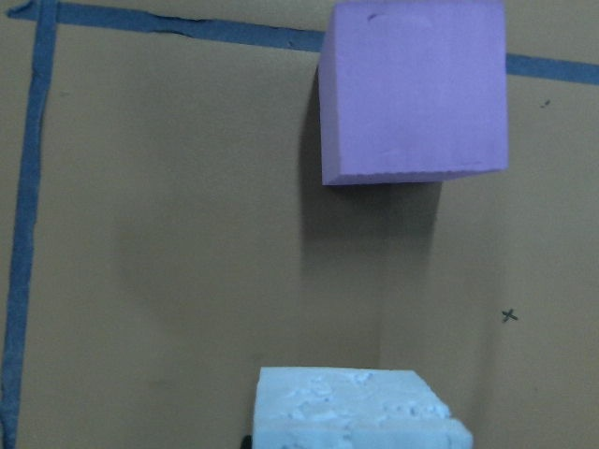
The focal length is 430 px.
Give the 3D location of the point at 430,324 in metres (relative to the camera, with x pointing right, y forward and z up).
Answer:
(0.064, 0.213, -0.050)

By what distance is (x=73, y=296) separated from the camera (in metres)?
0.202

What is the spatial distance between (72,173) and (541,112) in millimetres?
228

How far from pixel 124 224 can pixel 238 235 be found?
5.3cm

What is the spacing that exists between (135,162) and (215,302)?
0.076 meters

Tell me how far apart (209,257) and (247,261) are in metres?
0.018

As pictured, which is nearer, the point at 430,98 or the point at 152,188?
the point at 430,98

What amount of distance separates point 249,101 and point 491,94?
0.107m

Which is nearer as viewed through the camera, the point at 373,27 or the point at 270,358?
the point at 373,27

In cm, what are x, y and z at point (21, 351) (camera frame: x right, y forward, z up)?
(-13.0, 20.1, -6.0)

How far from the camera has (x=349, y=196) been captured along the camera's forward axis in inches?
8.24

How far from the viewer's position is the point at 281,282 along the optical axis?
20.8 centimetres

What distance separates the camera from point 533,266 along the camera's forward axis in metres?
0.216

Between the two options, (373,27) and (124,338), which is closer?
(373,27)

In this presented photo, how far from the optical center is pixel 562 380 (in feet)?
0.715

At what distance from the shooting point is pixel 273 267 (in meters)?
0.208

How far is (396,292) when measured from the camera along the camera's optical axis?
212mm

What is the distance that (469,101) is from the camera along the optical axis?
15.1 cm

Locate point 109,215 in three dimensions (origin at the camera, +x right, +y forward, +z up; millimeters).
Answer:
(-89, 202, 4)

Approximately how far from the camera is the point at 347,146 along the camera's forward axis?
0.149 meters
